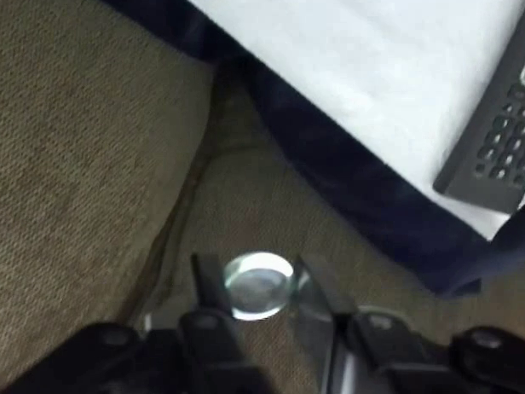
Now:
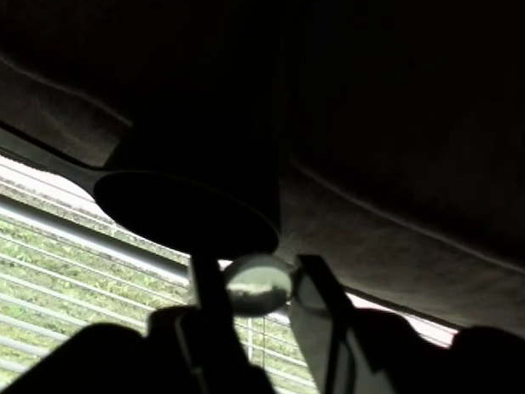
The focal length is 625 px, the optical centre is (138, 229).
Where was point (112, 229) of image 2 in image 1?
out of view
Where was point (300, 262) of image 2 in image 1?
on the gripper
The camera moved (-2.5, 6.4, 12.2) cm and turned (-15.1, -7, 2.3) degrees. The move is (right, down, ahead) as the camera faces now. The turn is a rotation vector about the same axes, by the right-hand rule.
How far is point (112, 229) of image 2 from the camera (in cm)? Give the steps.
Same point in image 1: out of view, so can't triangulate
Depth by eye ≈ 62.2 cm
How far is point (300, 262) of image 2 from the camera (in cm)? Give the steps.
Same point in image 1: it moves with the camera, so can't triangulate
Depth by eye ≈ 16.0 cm
